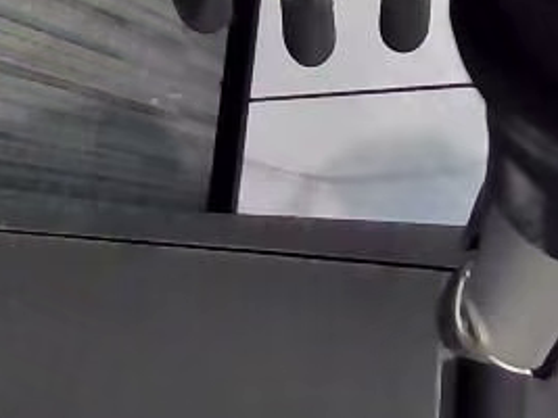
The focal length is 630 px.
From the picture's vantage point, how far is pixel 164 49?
2.577ft

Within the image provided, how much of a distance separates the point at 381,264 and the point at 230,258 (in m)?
0.067

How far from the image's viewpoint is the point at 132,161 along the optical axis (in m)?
0.761

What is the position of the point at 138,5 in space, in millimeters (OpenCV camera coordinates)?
(-163, -241, 755)

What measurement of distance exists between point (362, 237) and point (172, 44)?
630 mm

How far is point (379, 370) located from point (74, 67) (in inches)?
22.94

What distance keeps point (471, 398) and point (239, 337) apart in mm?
93

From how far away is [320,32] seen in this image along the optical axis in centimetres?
17.0

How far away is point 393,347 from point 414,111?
1.730 ft

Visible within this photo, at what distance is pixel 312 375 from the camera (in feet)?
0.759

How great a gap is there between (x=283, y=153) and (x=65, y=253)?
50.4 cm

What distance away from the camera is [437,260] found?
0.204m

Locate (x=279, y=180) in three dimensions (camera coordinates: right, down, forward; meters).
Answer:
(0.001, -0.036, 0.800)

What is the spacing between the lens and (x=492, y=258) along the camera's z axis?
0.088 metres

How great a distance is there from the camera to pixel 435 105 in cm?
68.9

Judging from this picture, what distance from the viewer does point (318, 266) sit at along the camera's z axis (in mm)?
233

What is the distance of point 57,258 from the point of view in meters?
0.318

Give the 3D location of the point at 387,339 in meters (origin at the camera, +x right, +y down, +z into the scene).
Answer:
(0.037, 0.043, 0.214)
